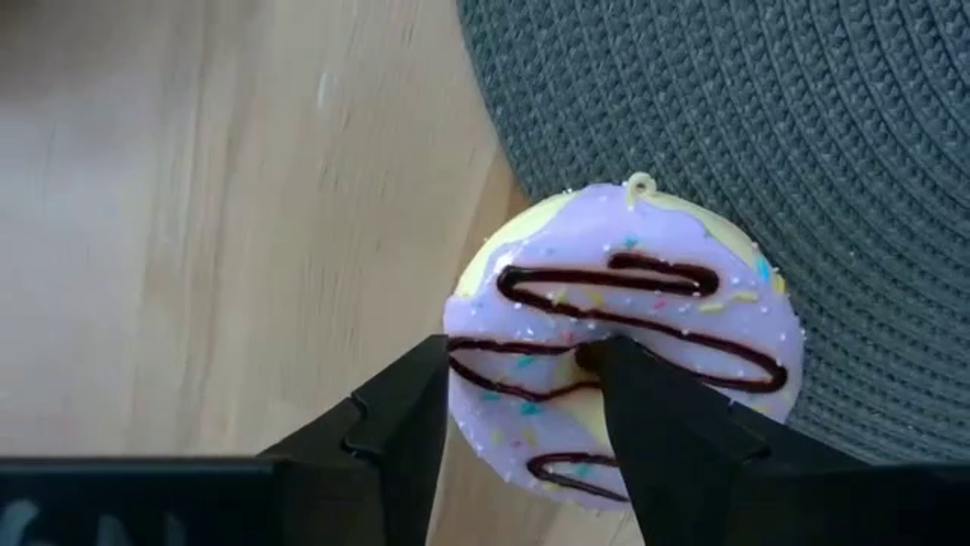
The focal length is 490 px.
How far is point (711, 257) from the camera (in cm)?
9.2
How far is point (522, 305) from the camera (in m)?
0.099
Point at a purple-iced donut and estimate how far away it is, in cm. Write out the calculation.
Position in the image: (650, 319)
Opposite edges: (457, 427), (762, 255)
Apparent size = √((762 − 457)² + (427 − 255)²) = 350 px
True size ≈ 7.3 cm
Distance = focal length × true size / apparent size = 490 × 7.3 / 350 = 10.2 cm
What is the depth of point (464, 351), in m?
0.104
